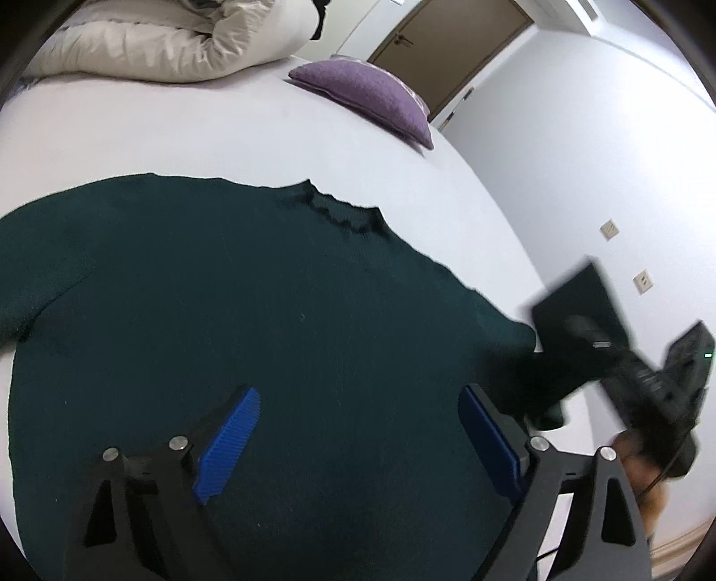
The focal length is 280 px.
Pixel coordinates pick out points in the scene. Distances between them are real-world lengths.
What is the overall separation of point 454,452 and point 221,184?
1.071ft

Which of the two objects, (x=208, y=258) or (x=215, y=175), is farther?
(x=215, y=175)

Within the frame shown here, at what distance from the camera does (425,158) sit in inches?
23.16

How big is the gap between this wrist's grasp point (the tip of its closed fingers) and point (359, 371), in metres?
0.070

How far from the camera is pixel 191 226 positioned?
0.179 metres

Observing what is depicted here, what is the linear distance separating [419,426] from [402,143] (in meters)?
0.608

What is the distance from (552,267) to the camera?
1.117 m

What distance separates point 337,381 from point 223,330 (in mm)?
85

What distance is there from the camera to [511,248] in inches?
22.72

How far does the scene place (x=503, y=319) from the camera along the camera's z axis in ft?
1.198

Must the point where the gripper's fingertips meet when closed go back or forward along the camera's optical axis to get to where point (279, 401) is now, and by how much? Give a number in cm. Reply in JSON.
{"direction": "forward", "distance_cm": 2.9}

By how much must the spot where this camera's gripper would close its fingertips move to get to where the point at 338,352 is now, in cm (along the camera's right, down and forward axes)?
(-1.5, -0.1, 6.8)

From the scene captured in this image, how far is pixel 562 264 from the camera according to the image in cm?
107.0

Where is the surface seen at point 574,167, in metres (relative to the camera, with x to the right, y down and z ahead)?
(1.162, -0.745, 0.981)

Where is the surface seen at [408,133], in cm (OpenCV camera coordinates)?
(12.2, -42.1, 56.2)

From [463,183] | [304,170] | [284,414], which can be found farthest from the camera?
[463,183]

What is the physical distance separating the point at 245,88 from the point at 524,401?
0.679 m

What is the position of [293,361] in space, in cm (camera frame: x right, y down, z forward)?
(-4.3, 3.7, 17.7)

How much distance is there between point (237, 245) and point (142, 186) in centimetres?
11.2

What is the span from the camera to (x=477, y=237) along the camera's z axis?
0.485 meters

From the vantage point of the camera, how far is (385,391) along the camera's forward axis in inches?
7.99

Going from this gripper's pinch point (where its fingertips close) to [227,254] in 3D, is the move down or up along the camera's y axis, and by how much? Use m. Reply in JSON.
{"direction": "up", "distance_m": 0.074}

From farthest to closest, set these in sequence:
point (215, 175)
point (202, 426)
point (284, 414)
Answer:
point (215, 175), point (284, 414), point (202, 426)

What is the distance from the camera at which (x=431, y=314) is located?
281mm

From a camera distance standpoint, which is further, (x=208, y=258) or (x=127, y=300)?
(x=208, y=258)

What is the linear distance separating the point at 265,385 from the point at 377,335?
0.103 m
